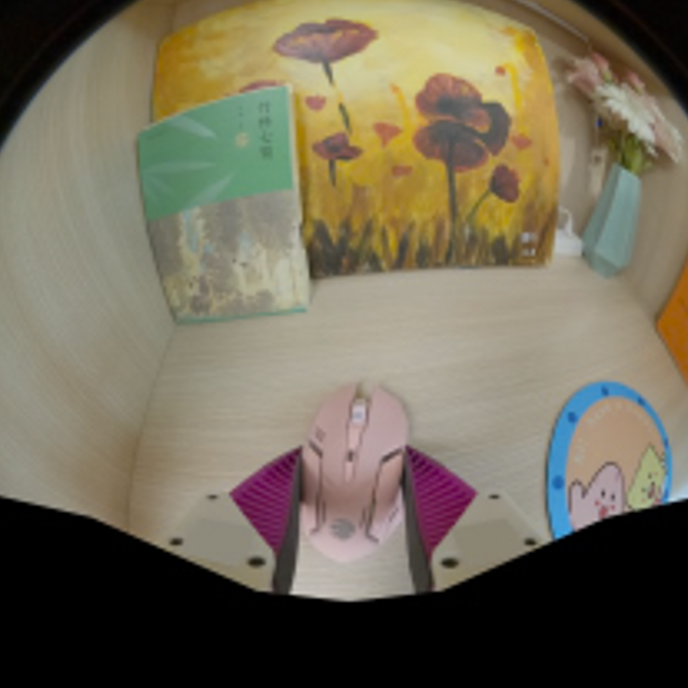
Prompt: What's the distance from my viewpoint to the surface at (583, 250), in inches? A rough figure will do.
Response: ~14 in

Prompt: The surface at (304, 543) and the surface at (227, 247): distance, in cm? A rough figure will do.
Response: ~27 cm

